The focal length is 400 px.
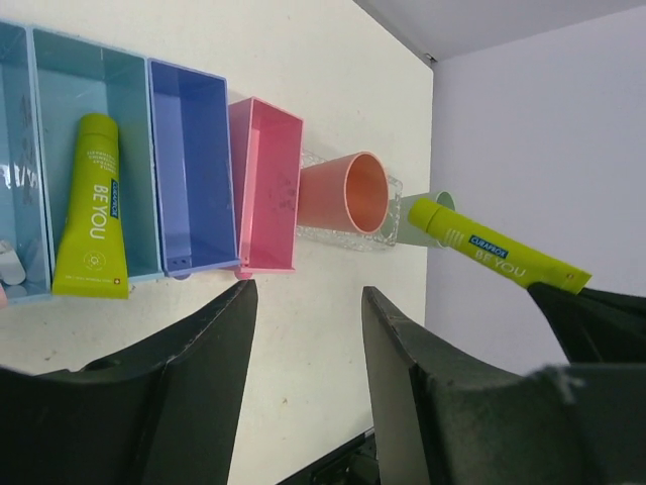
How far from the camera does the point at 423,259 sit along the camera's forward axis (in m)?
0.829

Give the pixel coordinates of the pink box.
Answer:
[264, 182]

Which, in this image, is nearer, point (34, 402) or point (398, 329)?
point (34, 402)

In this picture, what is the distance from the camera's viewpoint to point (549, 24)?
2.360ft

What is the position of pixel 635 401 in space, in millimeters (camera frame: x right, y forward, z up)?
(25, 31, -12)

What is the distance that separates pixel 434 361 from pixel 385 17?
0.772 metres

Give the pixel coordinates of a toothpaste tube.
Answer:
[89,207]

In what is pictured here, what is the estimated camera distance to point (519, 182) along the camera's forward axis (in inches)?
30.11

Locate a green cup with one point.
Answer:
(414, 234)

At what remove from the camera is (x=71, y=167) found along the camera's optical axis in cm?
31.6

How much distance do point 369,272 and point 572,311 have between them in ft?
1.274

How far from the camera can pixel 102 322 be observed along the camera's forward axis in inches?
13.52

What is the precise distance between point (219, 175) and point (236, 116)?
6.4 cm

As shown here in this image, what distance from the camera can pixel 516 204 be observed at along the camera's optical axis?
768 millimetres

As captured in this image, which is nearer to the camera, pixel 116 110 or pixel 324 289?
pixel 116 110

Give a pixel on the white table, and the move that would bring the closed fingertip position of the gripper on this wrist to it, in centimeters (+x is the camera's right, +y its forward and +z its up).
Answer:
(313, 343), offset (-0.6, 41.4, -11.9)

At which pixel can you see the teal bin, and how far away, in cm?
(76, 76), 31.4 cm

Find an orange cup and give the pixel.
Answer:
(348, 192)

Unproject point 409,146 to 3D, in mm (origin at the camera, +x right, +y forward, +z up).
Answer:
(171, 766, 195)

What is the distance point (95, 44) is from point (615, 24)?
814 millimetres

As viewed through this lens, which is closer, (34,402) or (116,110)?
(34,402)

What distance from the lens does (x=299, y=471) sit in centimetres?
54.8

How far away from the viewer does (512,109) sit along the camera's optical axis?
2.548 feet
